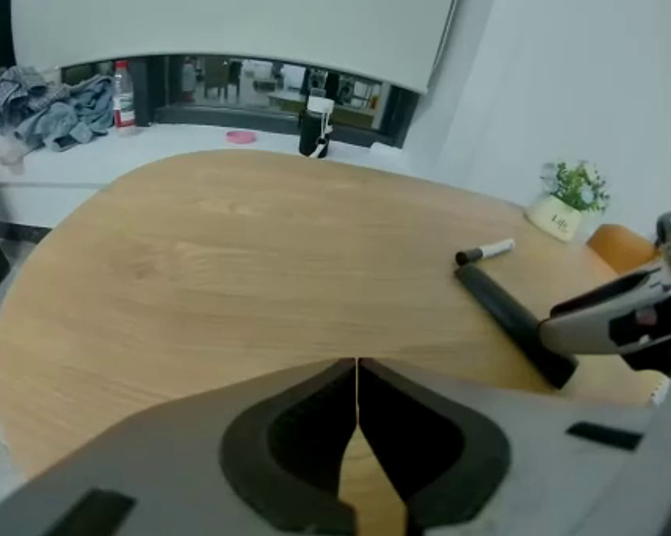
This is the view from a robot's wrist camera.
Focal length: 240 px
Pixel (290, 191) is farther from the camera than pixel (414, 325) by 4.8 inches.
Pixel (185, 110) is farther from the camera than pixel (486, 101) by 8.3 inches.
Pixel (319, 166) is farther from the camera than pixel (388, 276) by 6.6 inches.
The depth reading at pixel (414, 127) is 26.2 inches.
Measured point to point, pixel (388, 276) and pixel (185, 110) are 35.7 inches apart.
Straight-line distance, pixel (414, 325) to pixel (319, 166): 12.4 inches.
